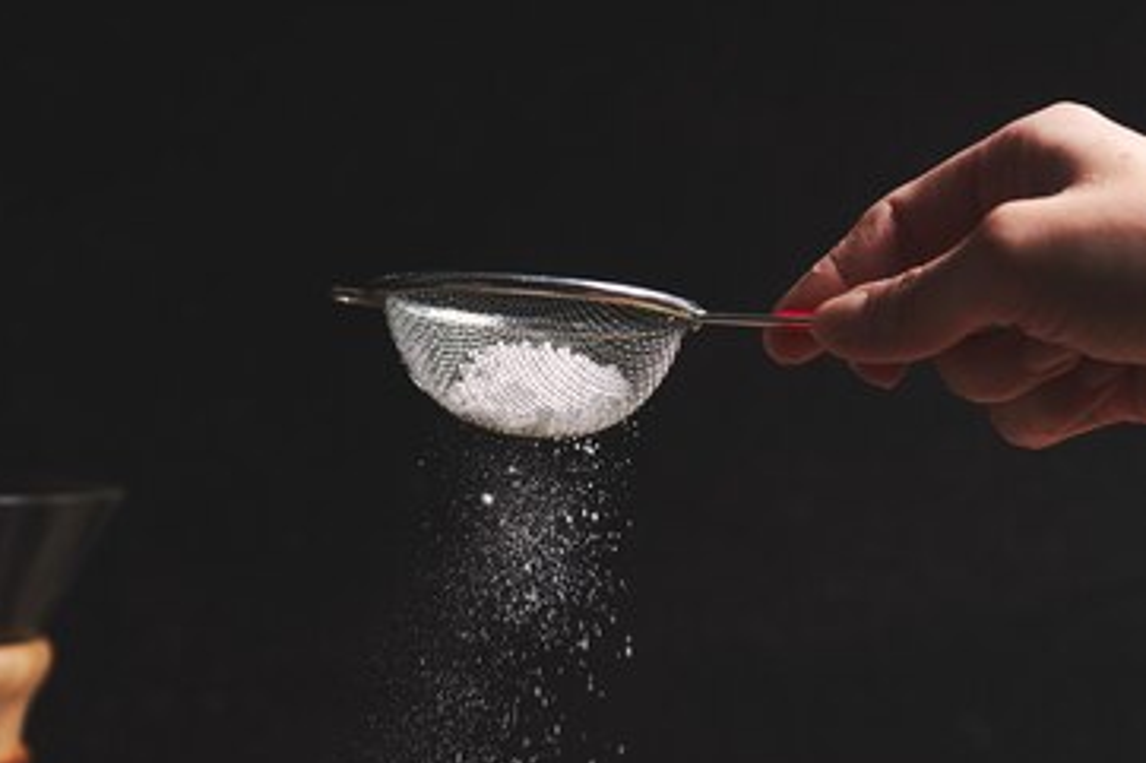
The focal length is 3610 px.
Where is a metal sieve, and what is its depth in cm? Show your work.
Position in the image: (536, 343)
Endpoints: (333, 292), (802, 324)
Size in pixels = √((802 − 333)² + (324 − 292)²) = 470 px
Physical size ≈ 12.9 cm
Depth = focal length × physical size / size in pixels = 3610 × 12.9 / 470 = 99.1 cm
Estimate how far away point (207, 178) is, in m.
1.393
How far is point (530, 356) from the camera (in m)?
0.994
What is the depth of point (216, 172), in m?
1.393
